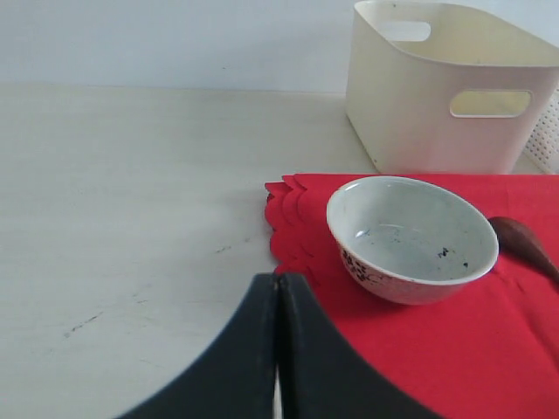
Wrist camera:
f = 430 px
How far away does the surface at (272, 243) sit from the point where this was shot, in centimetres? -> about 37 centimetres
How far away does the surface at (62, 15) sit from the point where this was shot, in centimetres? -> about 60 centimetres
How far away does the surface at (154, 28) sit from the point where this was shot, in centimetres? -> about 61 centimetres
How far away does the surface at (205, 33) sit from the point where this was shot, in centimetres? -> about 61 centimetres
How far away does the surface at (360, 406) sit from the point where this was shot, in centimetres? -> about 6 centimetres
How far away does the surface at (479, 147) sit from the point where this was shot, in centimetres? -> about 43 centimetres
